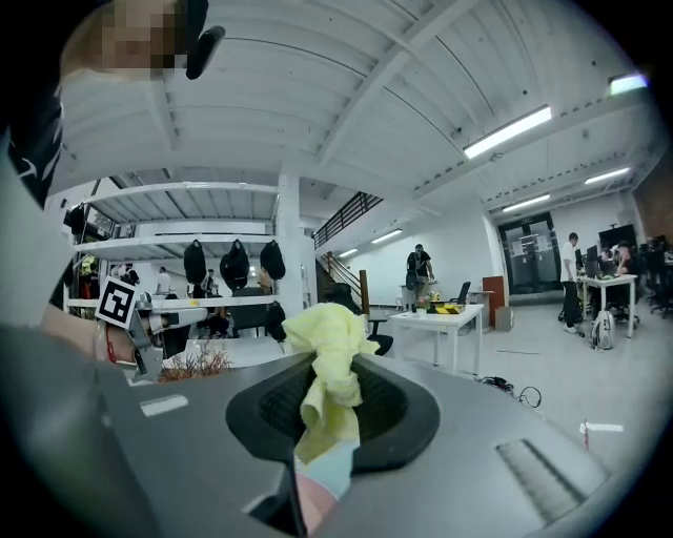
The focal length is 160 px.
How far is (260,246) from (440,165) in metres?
3.017

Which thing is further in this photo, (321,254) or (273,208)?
(321,254)

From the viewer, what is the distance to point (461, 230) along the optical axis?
3.030m

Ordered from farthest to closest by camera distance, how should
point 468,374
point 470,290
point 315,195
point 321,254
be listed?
point 321,254, point 315,195, point 470,290, point 468,374

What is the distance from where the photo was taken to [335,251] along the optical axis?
605.2 centimetres

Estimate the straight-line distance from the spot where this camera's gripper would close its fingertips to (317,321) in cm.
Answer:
2.0

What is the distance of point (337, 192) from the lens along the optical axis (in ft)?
13.394

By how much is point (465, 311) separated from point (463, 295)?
1.824m

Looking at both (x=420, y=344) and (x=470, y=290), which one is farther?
(x=470, y=290)

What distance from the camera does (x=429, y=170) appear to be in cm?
228.2

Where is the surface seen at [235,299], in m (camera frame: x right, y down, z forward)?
(-0.661, 0.184, 0.925)

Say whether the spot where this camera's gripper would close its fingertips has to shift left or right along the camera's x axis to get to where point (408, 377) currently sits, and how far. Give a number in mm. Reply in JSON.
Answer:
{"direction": "right", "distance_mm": 42}

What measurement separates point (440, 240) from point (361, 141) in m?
2.980

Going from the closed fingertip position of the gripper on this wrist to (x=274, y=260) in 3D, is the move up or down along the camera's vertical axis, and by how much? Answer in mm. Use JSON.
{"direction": "up", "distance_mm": 131}

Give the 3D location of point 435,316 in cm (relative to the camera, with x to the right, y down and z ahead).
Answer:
(80.0, 36.1, 112.6)

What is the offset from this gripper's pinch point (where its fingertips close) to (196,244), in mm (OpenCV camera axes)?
(-877, -228, 694)

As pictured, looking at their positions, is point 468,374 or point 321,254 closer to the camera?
point 468,374

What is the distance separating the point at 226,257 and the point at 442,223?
14.140 ft

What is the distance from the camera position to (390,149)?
190.0cm

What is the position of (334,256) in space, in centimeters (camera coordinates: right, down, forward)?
(-5.3, -58.4, 614.0)

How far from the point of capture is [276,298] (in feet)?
3.431

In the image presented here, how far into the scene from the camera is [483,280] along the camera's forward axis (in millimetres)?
2562

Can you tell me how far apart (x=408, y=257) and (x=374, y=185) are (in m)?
1.856

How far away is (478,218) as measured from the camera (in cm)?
266.3

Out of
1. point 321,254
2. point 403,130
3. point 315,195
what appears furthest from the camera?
point 321,254

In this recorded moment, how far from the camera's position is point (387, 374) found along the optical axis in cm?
7.1

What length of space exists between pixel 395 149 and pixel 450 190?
1.685m
